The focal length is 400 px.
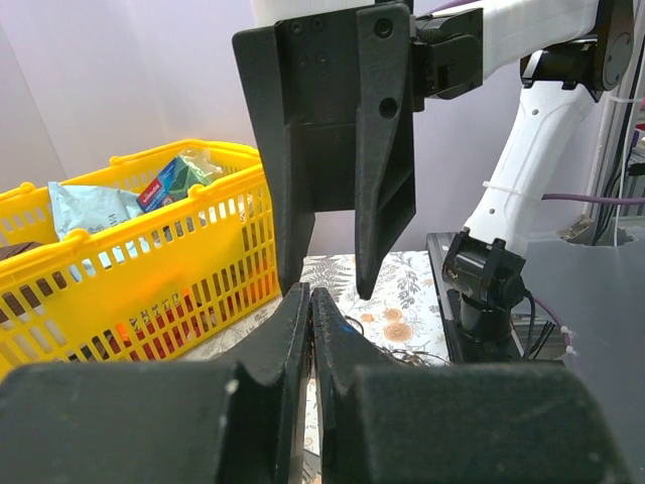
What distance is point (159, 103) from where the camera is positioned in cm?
74.0

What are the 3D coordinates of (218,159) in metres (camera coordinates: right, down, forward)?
(-0.170, -0.151, 0.697)

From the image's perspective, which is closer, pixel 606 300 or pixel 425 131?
pixel 606 300

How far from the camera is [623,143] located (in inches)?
24.94

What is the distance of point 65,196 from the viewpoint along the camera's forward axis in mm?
635

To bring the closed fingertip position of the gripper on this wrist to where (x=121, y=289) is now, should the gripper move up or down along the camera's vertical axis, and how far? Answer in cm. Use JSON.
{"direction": "down", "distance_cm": 3.6}

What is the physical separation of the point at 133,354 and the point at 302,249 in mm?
437

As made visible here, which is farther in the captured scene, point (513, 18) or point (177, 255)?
point (177, 255)

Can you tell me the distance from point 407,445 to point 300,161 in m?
0.18

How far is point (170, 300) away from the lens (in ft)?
1.75

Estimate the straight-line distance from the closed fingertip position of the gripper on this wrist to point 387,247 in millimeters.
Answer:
55

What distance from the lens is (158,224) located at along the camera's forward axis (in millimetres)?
473

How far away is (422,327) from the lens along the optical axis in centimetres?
57.1

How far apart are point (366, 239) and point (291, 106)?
0.07 metres

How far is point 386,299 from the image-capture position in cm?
63.9

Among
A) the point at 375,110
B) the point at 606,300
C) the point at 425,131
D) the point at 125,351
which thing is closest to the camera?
the point at 375,110

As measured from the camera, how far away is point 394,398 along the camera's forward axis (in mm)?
32

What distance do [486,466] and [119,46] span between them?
2.780 ft

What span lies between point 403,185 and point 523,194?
0.30 metres

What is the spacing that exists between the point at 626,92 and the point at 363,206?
2.190 ft

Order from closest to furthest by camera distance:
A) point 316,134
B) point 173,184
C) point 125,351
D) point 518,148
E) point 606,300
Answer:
point 316,134 < point 518,148 < point 125,351 < point 606,300 < point 173,184

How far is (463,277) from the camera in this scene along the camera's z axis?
471 millimetres

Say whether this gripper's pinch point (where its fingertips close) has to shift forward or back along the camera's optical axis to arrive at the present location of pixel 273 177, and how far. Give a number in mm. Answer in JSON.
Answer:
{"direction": "forward", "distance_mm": 26}

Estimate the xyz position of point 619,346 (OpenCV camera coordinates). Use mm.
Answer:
(383, 126, 491)

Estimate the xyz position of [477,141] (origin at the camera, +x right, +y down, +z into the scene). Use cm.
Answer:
(29.2, -18.7, 70.6)

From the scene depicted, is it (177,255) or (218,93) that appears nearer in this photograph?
(177,255)

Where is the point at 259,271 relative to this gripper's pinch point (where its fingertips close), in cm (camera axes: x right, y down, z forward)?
(-8.6, 2.3, 47.9)
